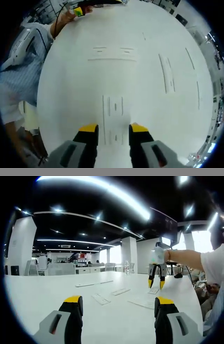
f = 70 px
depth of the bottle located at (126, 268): 0.9 m
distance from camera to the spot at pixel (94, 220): 2.9 m
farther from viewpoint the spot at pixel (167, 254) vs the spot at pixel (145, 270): the spot at pixel (145, 270)
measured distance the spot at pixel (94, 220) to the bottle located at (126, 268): 3.0 m
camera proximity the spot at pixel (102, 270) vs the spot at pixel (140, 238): the spot at pixel (102, 270)
